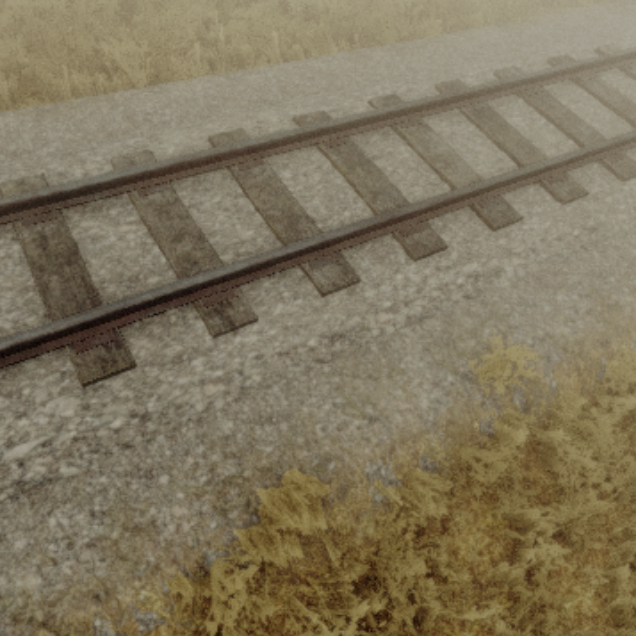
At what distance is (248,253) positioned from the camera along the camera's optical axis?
5528mm

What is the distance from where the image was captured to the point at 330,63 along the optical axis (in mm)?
8150

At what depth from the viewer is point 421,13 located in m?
10.5

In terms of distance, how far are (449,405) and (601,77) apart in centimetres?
639

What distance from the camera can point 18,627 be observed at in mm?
3587

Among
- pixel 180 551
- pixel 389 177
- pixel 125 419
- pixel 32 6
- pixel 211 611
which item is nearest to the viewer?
pixel 211 611

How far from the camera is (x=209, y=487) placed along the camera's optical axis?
13.9 feet

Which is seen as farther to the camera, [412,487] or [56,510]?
[412,487]

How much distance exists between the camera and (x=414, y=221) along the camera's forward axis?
596cm

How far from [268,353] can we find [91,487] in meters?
1.70

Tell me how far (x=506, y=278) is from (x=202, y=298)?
311 cm

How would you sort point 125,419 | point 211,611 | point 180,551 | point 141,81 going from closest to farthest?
point 211,611, point 180,551, point 125,419, point 141,81

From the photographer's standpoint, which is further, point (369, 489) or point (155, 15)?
point (155, 15)

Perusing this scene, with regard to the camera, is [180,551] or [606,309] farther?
[606,309]

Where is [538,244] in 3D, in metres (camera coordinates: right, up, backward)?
(2.41, 0.78, -6.16)

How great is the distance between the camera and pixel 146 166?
577cm

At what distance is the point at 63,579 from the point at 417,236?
169 inches

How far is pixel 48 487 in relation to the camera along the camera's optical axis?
4.12 m

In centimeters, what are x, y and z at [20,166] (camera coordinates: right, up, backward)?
(-298, 150, -595)

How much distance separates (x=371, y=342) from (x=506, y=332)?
138 cm

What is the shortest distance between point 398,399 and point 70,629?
2.92 metres

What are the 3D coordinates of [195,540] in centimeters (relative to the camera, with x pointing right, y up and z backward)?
(-87, -160, -403)

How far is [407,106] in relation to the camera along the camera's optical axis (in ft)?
22.9
